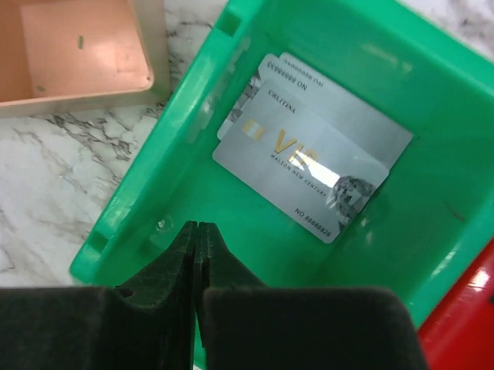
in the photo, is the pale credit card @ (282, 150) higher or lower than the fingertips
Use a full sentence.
The pale credit card @ (282, 150) is higher in the photo.

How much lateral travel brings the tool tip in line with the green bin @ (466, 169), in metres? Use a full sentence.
The lateral offset of the green bin @ (466, 169) from the gripper fingertips is 0.105 m right.

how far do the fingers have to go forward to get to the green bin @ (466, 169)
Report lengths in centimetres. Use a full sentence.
The forward distance from the fingertips along the gripper's axis to the green bin @ (466, 169) is 0.5 cm.

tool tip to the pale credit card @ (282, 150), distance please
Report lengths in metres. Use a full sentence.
Measured at the fingertips, my distance to the pale credit card @ (282, 150) is 0.069 m.

